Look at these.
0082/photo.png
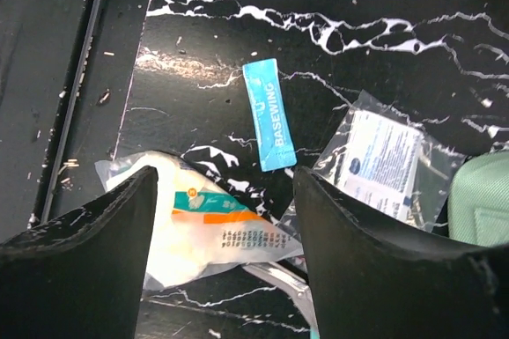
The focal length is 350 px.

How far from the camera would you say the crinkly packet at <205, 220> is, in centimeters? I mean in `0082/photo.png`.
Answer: 22.2 cm.
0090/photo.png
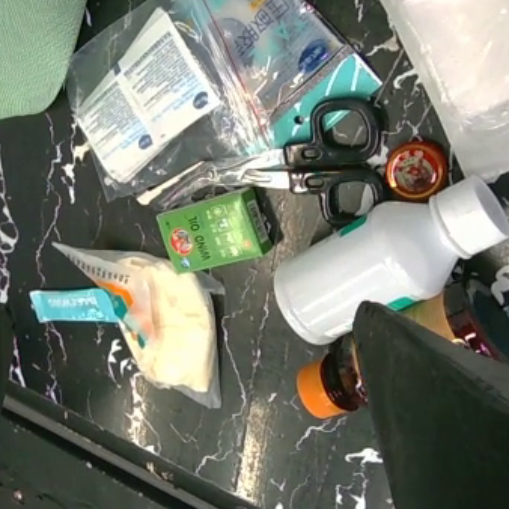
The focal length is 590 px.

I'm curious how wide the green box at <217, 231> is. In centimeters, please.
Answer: 3.6 cm.
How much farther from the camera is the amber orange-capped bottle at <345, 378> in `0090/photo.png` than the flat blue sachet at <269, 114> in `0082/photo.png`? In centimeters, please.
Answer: 4.4 cm.
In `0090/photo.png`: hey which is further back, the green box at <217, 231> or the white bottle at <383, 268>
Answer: The green box.
